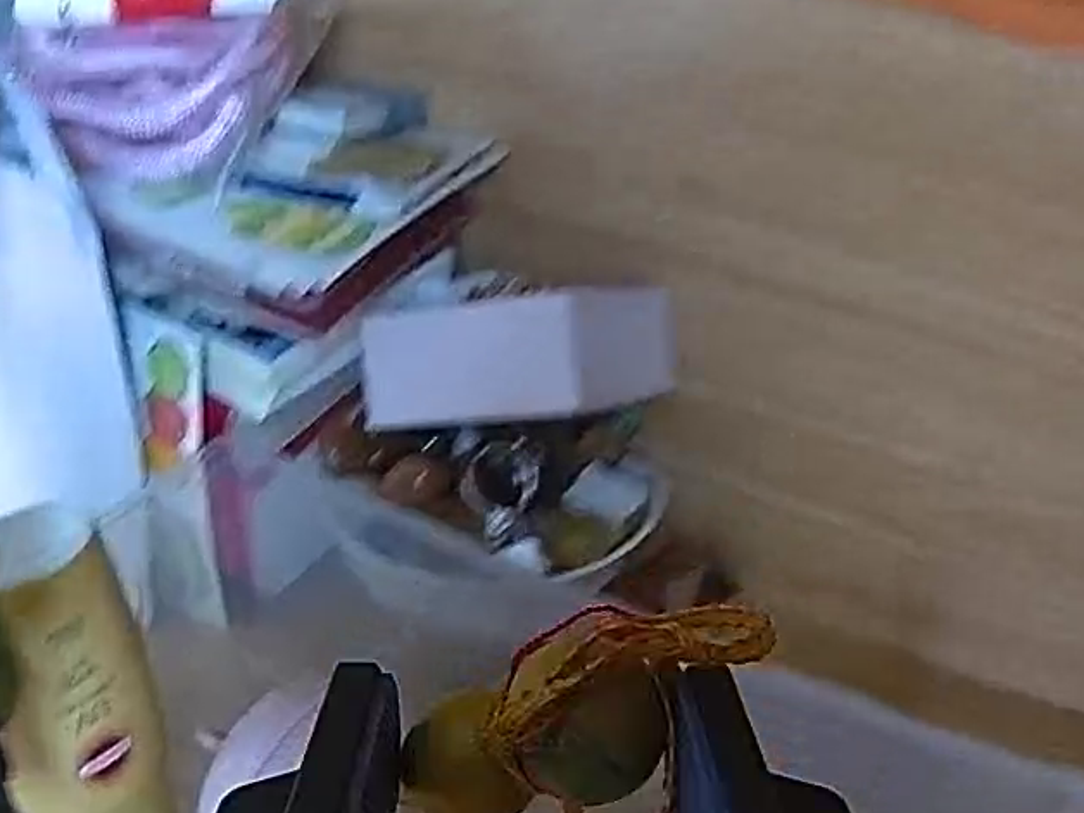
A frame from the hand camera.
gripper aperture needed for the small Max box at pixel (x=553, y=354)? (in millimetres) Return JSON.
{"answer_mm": 34}
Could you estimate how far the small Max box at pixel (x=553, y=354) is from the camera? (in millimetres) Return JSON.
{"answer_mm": 288}
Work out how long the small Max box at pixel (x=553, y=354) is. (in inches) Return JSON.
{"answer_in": 3.8}
